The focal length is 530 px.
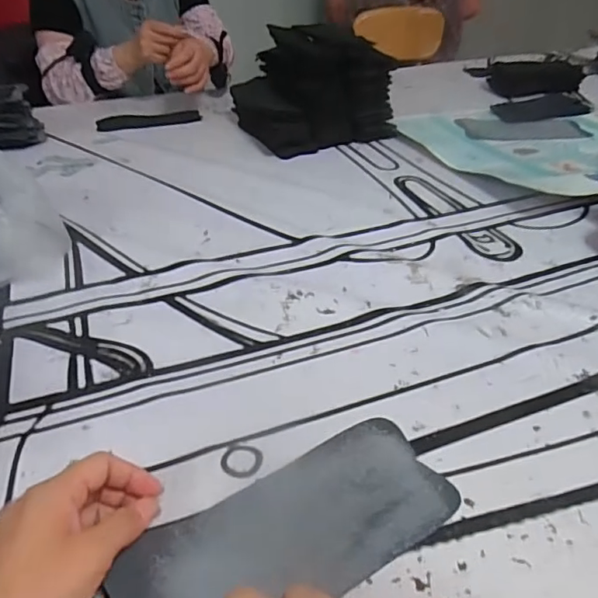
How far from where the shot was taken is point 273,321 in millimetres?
520

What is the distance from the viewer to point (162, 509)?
0.357 m

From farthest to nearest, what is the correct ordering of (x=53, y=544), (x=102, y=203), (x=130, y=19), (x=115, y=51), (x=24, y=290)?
(x=130, y=19), (x=115, y=51), (x=102, y=203), (x=24, y=290), (x=53, y=544)

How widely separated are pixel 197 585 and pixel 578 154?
81.7 cm

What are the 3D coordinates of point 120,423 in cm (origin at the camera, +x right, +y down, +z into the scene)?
(-14.4, 10.1, 42.5)

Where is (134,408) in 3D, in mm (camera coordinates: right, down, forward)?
(-136, 91, 436)

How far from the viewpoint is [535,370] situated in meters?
0.463

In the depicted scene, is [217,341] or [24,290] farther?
[24,290]

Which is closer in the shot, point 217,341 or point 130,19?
point 217,341

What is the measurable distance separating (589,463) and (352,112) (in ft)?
2.126

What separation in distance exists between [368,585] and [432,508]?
0.231 ft

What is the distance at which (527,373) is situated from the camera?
0.462m

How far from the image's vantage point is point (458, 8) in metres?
1.665

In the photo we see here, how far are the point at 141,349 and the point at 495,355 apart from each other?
0.326 meters

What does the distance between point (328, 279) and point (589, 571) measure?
1.126 feet

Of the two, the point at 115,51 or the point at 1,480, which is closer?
the point at 1,480

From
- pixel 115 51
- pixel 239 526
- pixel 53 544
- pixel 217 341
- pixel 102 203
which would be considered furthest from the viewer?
pixel 115 51

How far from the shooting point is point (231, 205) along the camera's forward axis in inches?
27.84

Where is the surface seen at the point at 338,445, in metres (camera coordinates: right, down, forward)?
(0.030, 0.112, 0.401)

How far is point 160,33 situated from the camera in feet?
3.144

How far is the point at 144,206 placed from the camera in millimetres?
692

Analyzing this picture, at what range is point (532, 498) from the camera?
14.48 inches

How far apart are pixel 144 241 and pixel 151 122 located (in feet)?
1.476
